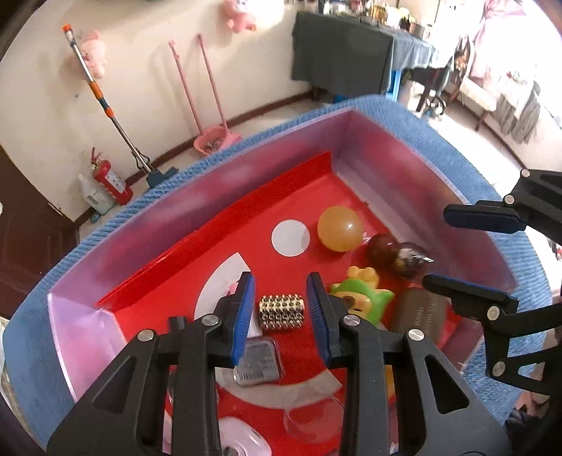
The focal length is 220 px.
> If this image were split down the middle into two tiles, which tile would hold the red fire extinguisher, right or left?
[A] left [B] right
A
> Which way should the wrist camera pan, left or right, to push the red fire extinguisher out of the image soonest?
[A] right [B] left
A
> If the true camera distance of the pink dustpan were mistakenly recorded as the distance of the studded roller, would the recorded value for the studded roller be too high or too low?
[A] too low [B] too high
B
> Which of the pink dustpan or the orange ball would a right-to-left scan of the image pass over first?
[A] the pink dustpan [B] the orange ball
B
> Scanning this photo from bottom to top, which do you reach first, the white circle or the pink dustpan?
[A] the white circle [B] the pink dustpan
A
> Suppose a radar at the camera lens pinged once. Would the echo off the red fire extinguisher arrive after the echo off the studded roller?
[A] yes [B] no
A
